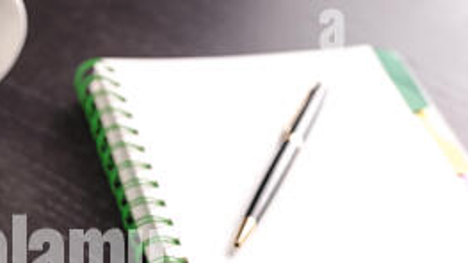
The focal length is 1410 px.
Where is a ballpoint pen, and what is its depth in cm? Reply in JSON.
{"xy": [282, 160], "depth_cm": 65.5}
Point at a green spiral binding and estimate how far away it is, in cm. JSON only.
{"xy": [129, 205], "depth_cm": 64.8}
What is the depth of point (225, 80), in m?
0.71
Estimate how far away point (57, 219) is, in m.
0.66
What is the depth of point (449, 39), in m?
0.78
